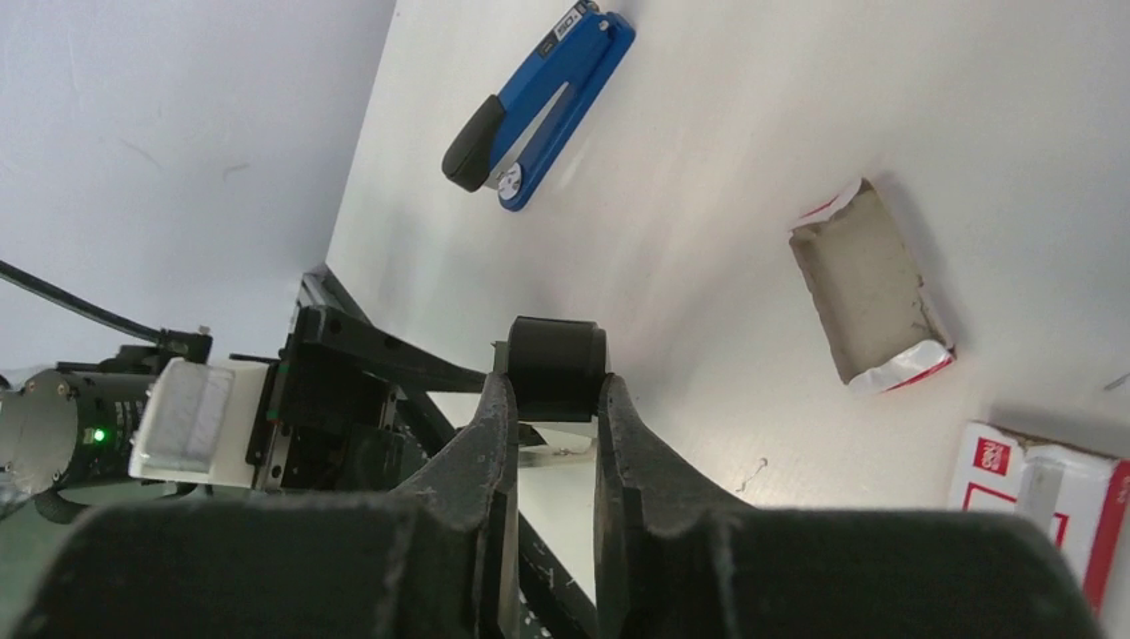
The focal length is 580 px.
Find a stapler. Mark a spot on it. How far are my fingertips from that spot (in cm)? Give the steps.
Where the fingertips would meet: pixel (562, 386), depth ≈ 14.9 cm
Stapler: pixel (512, 139), depth ≈ 38.1 cm
Forward = object depth − fingertip depth = 38.1 − 14.9 = 23.2 cm
Right of the fingertips ≈ -3.7 cm
Down from the fingertips ≈ -13.8 cm
Distance = √(forward² + right² + down²) = √(23.2² + (-3.7)² + (-13.8)²) = 27.2 cm
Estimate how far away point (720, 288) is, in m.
0.28
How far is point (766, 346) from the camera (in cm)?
26.0
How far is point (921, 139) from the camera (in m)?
0.22
